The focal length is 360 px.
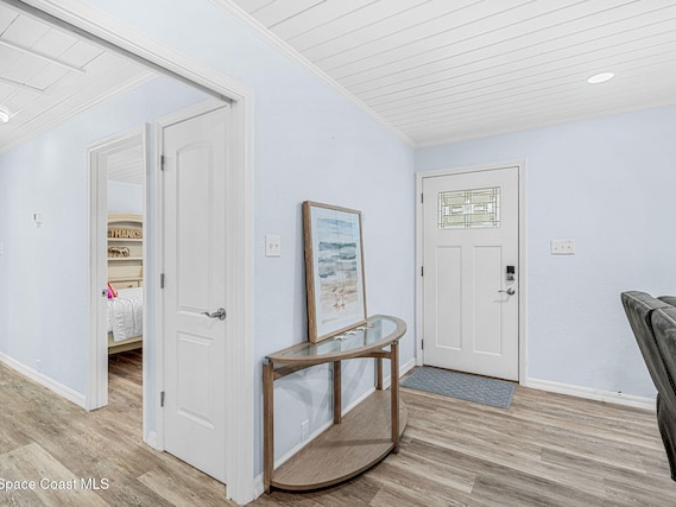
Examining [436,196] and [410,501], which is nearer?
[410,501]

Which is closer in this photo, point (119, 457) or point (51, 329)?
point (119, 457)

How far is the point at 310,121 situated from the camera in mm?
2302

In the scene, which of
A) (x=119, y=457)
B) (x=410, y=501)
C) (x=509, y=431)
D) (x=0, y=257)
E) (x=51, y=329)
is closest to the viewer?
(x=410, y=501)

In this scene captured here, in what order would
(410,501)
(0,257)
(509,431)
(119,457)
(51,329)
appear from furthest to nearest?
(0,257) → (51,329) → (509,431) → (119,457) → (410,501)

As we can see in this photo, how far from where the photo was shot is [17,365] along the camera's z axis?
352cm

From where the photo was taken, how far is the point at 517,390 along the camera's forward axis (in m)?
3.26

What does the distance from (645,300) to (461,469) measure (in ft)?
4.24

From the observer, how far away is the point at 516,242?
11.1 feet

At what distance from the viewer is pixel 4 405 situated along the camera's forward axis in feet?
9.09

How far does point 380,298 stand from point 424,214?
1.18m

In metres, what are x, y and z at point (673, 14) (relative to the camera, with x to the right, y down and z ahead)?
(1.63, -1.16, 1.82)

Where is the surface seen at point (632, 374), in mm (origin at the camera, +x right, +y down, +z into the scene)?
(2325, 958, 2941)

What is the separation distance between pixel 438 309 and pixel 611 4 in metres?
2.70

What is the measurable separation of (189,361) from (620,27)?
2952mm

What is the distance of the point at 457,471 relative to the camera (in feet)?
6.74

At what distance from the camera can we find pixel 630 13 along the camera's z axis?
1803 mm

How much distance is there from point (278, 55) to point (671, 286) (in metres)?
3.25

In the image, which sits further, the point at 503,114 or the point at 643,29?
the point at 503,114

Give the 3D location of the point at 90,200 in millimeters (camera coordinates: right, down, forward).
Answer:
(-1873, -405, 2699)

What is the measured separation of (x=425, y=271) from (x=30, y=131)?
4052 millimetres

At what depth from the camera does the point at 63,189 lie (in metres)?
2.98

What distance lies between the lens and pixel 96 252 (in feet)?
8.94
